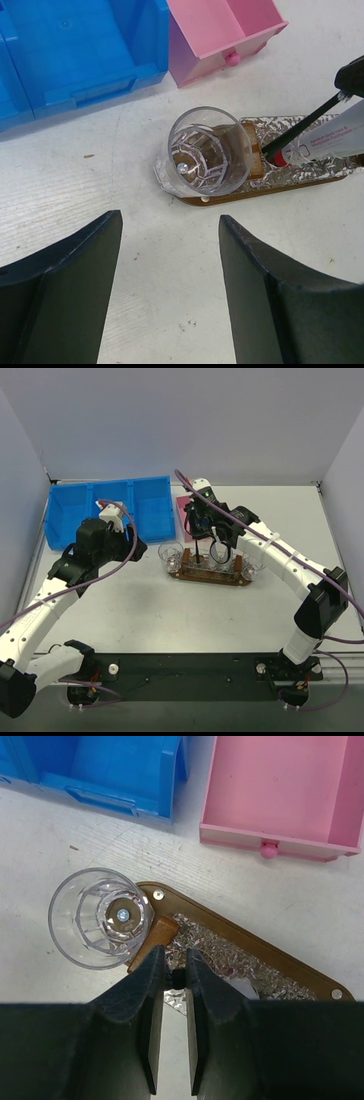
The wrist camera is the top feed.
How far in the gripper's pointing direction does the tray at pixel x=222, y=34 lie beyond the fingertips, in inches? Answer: approximately 14.4 in
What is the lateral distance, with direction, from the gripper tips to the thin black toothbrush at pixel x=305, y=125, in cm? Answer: right 11.9 cm
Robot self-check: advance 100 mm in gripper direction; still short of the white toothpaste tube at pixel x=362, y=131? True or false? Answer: true
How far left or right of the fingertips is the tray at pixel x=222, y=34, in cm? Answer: right 6.3 cm
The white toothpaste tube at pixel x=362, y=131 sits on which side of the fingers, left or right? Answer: right
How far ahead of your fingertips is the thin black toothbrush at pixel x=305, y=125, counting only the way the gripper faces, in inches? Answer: approximately 5.3 in
